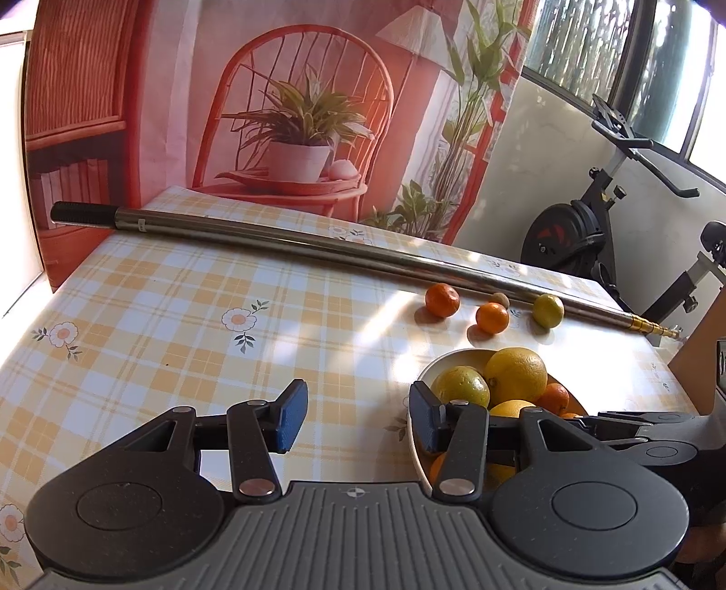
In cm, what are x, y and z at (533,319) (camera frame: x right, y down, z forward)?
(24.3, 1.7, 42.1)

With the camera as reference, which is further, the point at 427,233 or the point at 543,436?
the point at 427,233

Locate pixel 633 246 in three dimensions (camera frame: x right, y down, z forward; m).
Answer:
(1.185, -0.260, 1.073)

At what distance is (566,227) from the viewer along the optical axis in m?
1.198

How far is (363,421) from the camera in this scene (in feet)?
0.787

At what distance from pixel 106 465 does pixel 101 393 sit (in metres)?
0.184

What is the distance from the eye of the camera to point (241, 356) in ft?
0.843

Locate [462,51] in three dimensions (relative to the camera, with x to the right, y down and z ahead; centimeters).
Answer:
(27.0, -65.2, 64.9)

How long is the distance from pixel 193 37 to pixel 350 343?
51.9 centimetres

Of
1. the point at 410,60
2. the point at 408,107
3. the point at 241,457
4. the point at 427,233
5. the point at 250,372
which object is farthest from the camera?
the point at 427,233

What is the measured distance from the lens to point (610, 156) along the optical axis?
123.7 centimetres

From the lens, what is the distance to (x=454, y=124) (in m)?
0.816

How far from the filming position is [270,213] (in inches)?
18.79

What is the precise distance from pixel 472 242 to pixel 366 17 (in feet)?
4.147

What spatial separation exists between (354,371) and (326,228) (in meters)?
0.267

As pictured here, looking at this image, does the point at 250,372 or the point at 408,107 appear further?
the point at 408,107

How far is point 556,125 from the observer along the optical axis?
121.4 cm

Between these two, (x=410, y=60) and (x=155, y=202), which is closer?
(x=155, y=202)

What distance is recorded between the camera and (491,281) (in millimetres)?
422

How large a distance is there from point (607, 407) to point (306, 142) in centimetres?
67.1

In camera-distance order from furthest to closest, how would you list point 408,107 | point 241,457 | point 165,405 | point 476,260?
point 408,107 → point 476,260 → point 165,405 → point 241,457

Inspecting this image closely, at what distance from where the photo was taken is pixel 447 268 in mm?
410

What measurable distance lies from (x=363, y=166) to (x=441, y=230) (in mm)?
420
